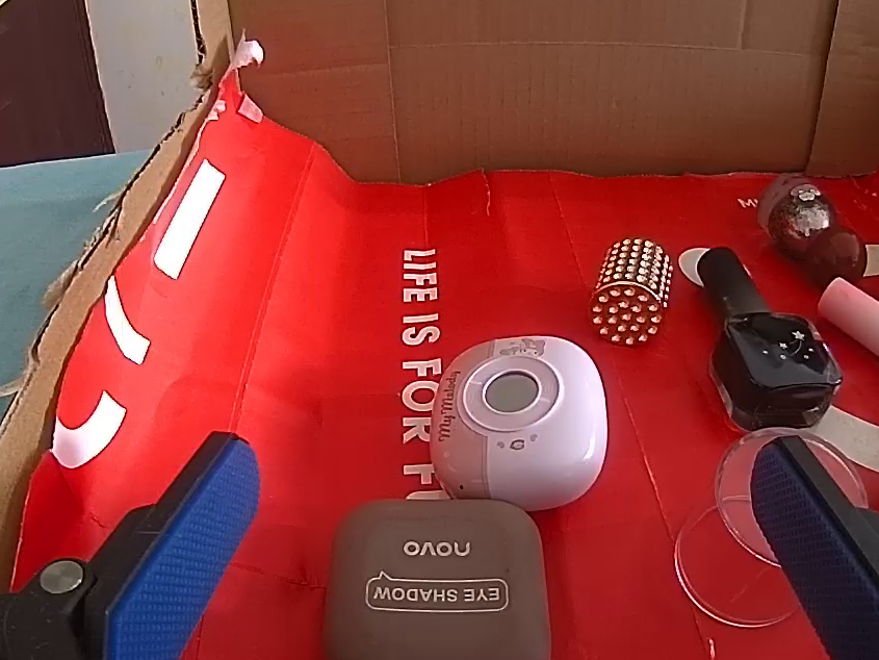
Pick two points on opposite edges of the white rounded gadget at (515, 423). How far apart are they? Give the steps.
Physical span ≈ 4.4 cm
Opposite edges: (434, 423), (606, 423)
Span in pixels = 606 − 434 = 172 px
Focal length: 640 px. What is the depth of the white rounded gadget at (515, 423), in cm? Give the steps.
Depth = focal length × physical span ÷ span in pixels = 640 × 4.4 ÷ 172 = 16.4 cm
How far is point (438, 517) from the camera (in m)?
0.138
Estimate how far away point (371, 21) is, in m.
0.254
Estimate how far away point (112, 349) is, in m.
0.143
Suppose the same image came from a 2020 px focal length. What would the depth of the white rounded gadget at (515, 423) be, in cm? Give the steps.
Depth = focal length × physical span ÷ span in pixels = 2020 × 4.4 ÷ 172 = 51.7 cm
